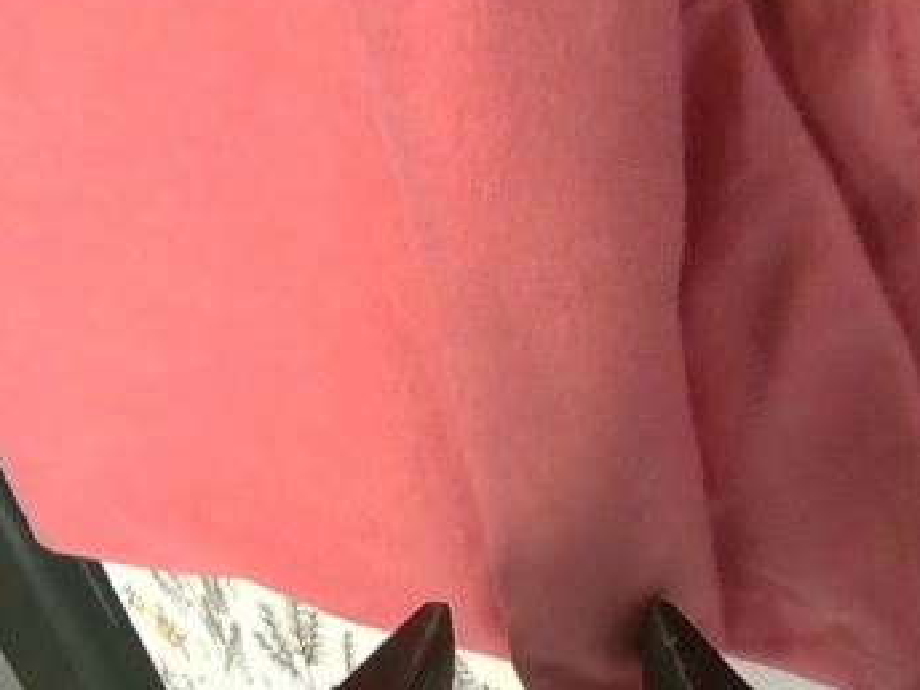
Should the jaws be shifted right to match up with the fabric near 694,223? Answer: Yes
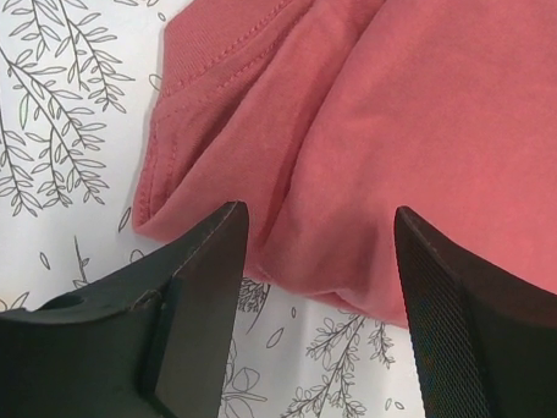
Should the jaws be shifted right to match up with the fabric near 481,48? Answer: Yes
